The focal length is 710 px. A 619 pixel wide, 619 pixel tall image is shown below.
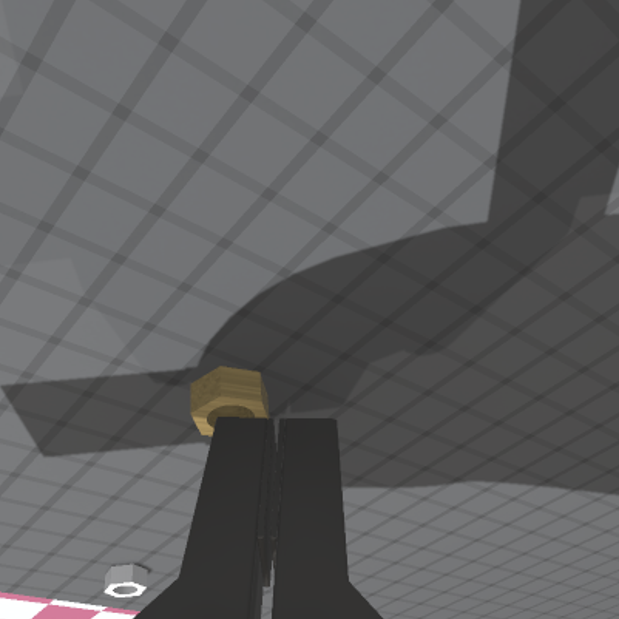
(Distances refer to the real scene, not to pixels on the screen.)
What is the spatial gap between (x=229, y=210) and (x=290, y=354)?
35mm

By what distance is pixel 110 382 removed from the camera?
127mm

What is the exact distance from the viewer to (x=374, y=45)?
8.4cm

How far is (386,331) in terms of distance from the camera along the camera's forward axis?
12.4cm

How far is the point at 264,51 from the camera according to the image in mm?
84

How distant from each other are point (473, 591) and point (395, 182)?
6.99 inches

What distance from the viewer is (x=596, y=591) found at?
0.803 feet

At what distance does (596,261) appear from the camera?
116mm

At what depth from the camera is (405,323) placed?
4.85 inches

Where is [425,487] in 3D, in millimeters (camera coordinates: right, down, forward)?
(28, 43, 171)

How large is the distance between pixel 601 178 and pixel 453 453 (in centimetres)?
7.7

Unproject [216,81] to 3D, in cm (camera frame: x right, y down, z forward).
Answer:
(-1.1, -2.7, 8.6)

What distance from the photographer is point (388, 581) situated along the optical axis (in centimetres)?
21.5
